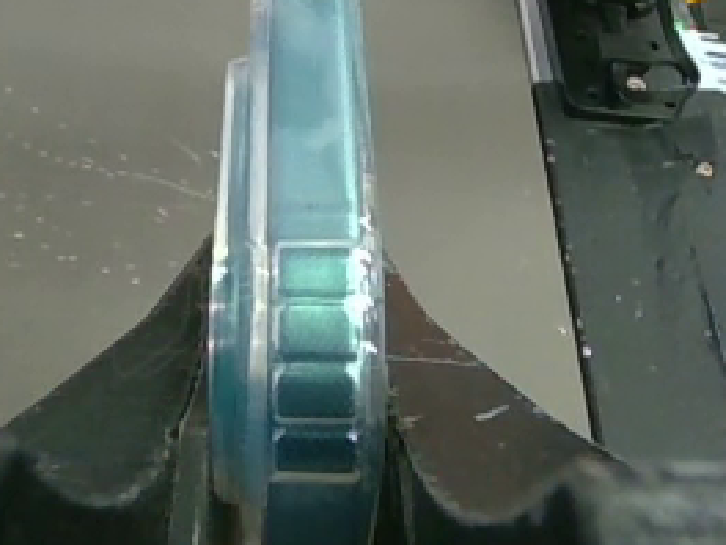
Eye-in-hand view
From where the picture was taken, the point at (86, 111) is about 18.5 inches away.
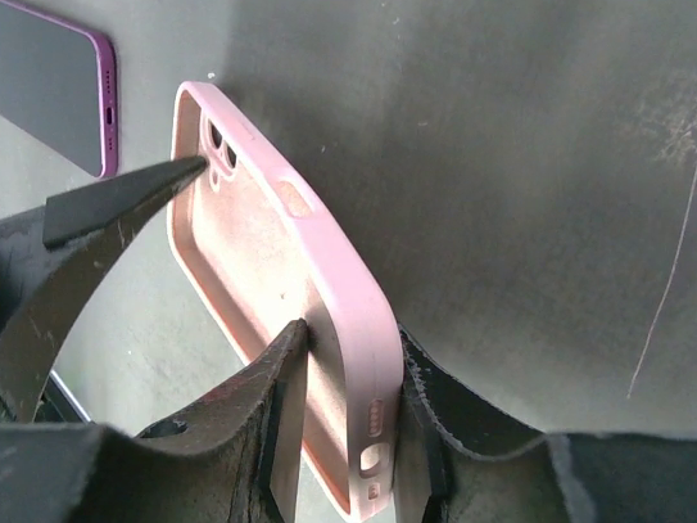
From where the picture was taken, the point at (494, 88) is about 4.8 inches away.
